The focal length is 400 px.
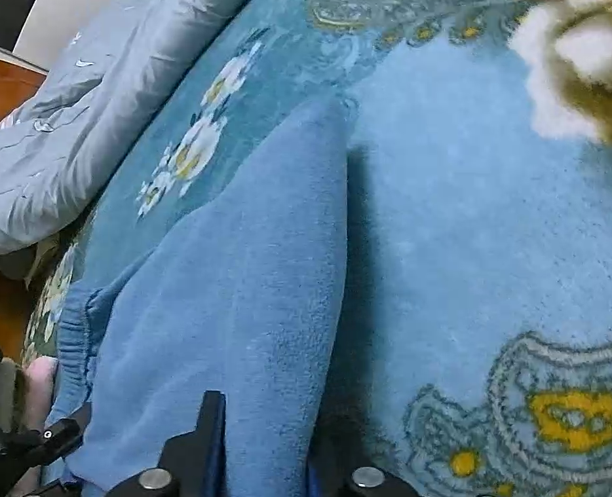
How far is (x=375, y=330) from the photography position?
134 millimetres

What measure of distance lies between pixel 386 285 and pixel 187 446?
85 millimetres

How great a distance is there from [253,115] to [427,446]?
0.828ft

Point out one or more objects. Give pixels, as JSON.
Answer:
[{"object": "pants", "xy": [230, 275]}]

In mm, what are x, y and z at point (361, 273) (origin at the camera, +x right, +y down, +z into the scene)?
(21, 9, 150)

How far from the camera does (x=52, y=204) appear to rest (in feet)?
2.136

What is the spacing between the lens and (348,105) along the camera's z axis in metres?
0.200

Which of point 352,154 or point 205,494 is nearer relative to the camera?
point 205,494

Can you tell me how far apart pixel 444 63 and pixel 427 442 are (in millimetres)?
151

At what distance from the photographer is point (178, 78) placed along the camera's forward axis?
0.520 m

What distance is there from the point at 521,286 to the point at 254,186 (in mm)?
106

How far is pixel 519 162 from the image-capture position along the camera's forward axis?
116mm

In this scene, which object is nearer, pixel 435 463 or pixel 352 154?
pixel 435 463

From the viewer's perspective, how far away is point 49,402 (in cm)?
43.9

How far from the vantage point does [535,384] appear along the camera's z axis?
0.288ft

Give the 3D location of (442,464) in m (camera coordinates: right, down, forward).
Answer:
(0.040, 0.058, 0.096)

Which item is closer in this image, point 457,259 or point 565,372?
point 565,372

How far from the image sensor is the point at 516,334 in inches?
3.83
